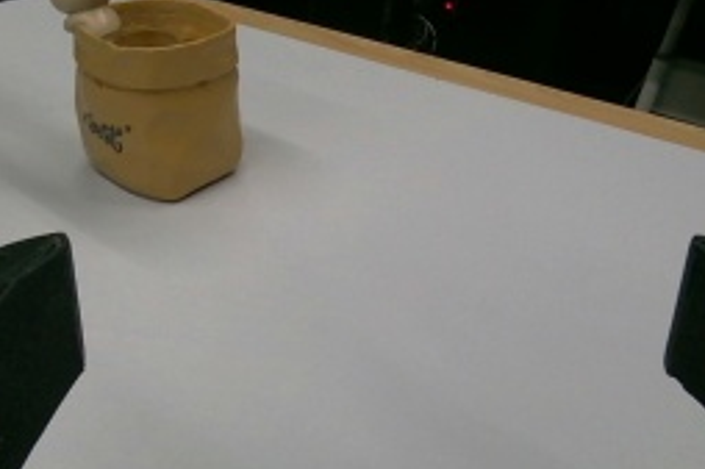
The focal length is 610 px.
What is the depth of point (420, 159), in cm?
33.7
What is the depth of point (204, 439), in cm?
18.5
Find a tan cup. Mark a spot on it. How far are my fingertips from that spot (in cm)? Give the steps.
Where the fingertips would meet: at (365, 265), depth ≈ 11.2 cm
Tan cup: at (156, 70), depth ≈ 25.5 cm
Forward = object depth − fingertip depth = 25.5 − 11.2 = 14.3 cm
Right of the fingertips ≈ -7.7 cm
Down from the fingertips ≈ -7.4 cm
Straight-line distance = √(forward² + right² + down²) = √(14.3² + (-7.7)² + (-7.4)²) = 17.8 cm
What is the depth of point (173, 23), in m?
0.307
